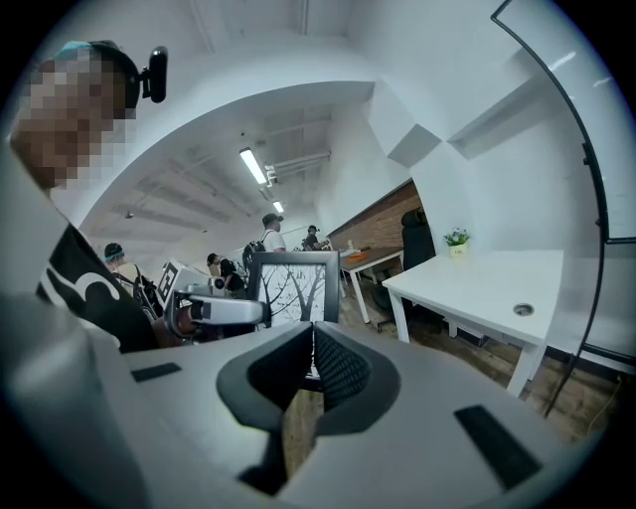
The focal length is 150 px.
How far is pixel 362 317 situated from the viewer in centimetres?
187.8

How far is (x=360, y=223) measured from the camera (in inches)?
112.46

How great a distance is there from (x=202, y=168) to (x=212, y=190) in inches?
34.46

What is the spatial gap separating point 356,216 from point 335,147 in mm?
1319

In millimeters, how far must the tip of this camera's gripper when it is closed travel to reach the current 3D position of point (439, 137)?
1196

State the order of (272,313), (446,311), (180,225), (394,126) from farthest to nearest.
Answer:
(180,225), (394,126), (446,311), (272,313)

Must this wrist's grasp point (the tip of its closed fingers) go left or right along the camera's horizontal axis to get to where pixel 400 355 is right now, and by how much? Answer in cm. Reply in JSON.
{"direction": "right", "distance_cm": 4.3}

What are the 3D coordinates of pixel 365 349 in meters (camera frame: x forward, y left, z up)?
(0.061, -0.023, -0.046)

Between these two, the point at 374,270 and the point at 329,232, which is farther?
the point at 329,232

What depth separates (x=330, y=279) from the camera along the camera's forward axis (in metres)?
0.15

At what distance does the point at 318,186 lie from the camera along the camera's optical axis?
15.094 ft

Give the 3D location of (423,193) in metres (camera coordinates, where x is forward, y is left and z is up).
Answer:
(0.980, -0.830, 0.441)

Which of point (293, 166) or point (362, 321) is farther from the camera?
point (293, 166)

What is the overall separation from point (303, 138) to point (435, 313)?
11.040 feet

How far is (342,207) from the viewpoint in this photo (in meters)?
3.15

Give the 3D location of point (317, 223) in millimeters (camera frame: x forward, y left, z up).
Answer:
(5401, -33, 986)

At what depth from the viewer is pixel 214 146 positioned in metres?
2.01

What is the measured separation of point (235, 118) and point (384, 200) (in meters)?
2.49

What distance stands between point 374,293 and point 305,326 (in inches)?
64.14

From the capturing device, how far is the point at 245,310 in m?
0.14

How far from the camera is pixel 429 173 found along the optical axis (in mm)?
851

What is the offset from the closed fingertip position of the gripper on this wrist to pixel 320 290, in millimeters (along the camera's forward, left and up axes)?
(40, -11, 13)

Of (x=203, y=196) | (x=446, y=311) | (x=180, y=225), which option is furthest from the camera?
(x=180, y=225)

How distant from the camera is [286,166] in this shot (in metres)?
2.73

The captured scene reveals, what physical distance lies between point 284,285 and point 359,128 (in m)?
2.16

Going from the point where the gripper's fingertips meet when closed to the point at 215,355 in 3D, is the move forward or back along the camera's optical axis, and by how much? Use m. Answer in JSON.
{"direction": "back", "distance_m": 0.060}

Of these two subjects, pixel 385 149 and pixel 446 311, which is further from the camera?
pixel 385 149
